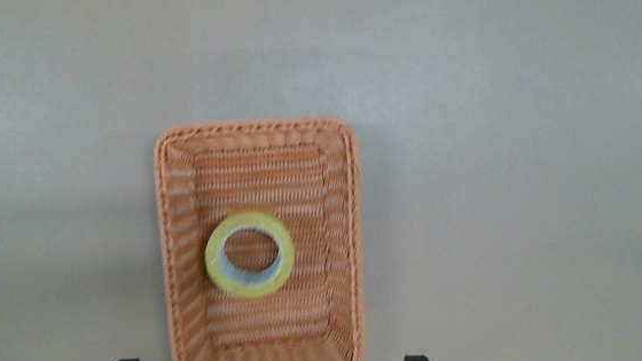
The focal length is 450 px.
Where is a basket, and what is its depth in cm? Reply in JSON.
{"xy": [329, 213], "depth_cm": 58.9}
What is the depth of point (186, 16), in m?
0.561
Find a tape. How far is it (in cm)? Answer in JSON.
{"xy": [216, 267], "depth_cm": 57.4}
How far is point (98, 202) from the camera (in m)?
0.590
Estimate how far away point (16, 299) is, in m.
0.601
